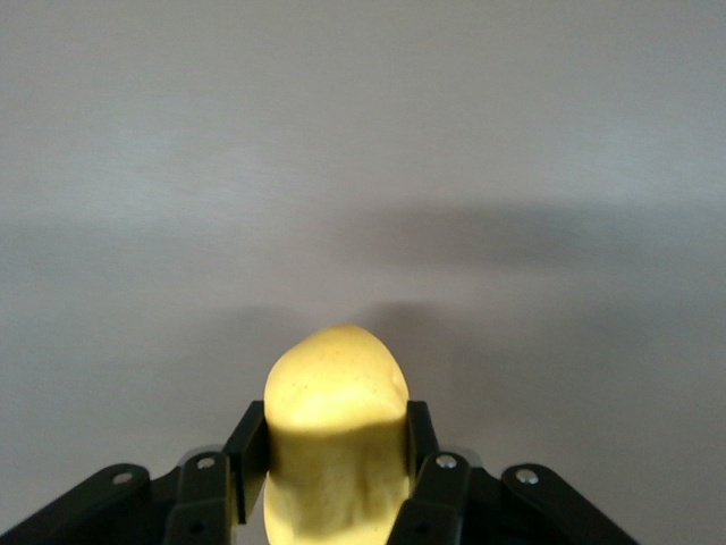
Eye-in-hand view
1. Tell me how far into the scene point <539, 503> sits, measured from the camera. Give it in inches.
3.8 inches
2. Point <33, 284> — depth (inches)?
8.6 inches
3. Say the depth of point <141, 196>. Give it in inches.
8.3 inches
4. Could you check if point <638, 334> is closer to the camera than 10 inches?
Yep
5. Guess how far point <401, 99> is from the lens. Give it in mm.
202 millimetres
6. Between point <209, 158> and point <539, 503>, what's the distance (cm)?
19.1 centimetres
